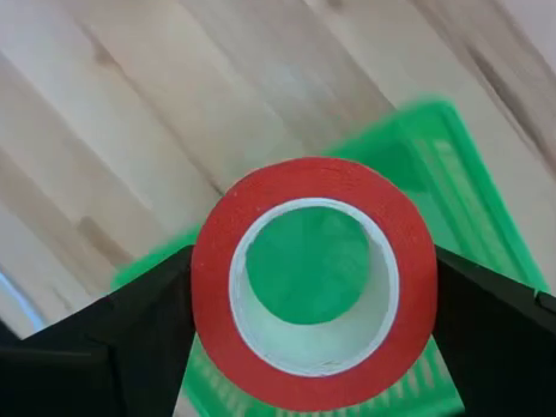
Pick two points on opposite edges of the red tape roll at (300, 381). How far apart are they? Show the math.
Actual span: about 5.7 cm
Edges: (192, 284), (435, 284)
Span in the image = 435 - 192 = 243 px
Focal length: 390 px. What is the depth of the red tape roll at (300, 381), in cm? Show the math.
Depth = focal length * actual span / span in the image = 390 * 5.7 / 243 = 9.1 cm
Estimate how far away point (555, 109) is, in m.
0.17
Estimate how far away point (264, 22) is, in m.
0.18
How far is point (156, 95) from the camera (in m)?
0.20
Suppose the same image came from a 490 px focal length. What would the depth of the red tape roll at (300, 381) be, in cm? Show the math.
Depth = focal length * actual span / span in the image = 490 * 5.7 / 243 = 11.5 cm
